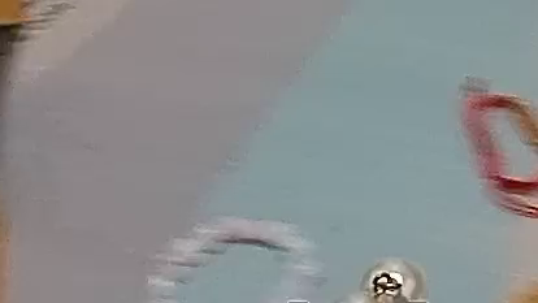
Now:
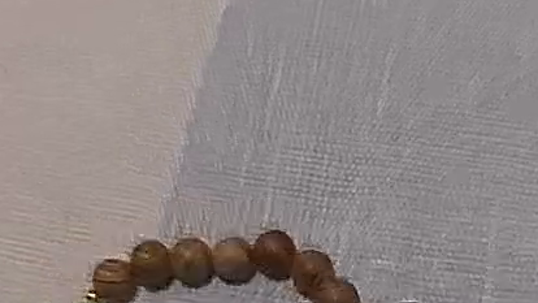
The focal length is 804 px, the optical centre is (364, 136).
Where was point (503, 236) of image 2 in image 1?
out of view
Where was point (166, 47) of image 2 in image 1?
out of view
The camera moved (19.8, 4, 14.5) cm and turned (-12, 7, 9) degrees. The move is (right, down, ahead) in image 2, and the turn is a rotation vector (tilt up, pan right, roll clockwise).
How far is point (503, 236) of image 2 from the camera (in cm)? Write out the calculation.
Same point in image 1: out of view, so can't triangulate
Estimated depth ≈ 15.3 cm
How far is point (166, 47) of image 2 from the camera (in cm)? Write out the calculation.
Same point in image 1: out of view, so can't triangulate
Estimated depth ≈ 18.3 cm
